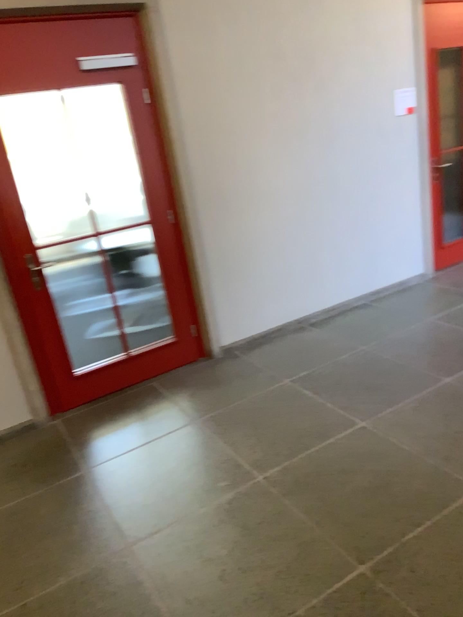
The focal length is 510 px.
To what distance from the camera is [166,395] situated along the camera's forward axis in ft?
11.3

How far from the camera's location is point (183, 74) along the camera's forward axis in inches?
132

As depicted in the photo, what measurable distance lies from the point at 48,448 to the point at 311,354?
1849mm

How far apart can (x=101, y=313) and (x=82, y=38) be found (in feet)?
5.56

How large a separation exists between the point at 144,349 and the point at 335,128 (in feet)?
7.53

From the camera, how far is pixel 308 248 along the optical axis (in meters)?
4.17

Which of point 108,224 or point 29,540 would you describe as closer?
point 29,540

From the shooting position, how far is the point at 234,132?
3625 millimetres

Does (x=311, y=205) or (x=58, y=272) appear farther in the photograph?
(x=311, y=205)

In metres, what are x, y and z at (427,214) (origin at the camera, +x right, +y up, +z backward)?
(1.78, 0.79, -4.61)

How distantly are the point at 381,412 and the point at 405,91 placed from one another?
9.15 ft

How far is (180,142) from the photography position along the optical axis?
3.46 metres

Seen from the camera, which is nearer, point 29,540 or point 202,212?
point 29,540

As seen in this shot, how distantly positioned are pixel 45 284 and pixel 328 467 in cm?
200

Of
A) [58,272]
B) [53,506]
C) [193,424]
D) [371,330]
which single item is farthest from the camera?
[371,330]

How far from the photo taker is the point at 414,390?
118 inches

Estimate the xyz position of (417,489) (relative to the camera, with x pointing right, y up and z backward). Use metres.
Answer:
(0.81, -0.82, -2.22)

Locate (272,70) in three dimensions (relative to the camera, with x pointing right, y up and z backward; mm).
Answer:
(303, 1669, -3672)

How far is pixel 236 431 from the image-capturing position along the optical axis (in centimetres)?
289

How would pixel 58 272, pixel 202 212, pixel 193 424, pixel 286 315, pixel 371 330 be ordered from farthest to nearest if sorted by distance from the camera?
1. pixel 286 315
2. pixel 371 330
3. pixel 202 212
4. pixel 58 272
5. pixel 193 424

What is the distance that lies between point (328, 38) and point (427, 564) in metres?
3.47

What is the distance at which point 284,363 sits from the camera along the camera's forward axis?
3600 mm

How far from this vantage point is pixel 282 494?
233 centimetres
